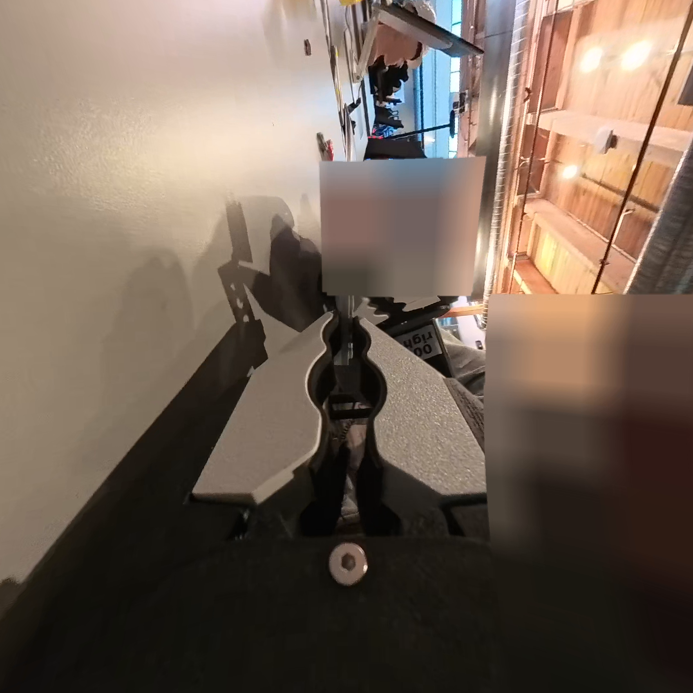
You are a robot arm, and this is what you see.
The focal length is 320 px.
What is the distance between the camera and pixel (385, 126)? 449.5 cm
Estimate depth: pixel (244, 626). 4.3 cm
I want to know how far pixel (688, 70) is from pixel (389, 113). 292.3 cm
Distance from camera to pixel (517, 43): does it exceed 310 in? No
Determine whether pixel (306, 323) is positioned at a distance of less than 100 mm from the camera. No
